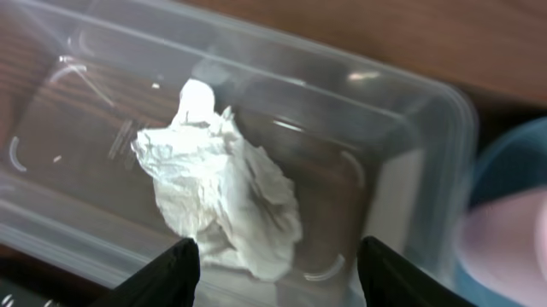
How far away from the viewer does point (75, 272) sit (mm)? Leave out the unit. 197
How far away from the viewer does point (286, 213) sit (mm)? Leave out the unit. 193
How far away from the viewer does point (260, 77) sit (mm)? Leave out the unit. 177
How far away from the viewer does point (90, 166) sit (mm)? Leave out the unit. 218
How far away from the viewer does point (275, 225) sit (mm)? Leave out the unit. 188
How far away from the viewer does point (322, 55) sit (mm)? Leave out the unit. 138
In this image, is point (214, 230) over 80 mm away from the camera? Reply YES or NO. YES
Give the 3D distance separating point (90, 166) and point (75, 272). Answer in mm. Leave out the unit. 78
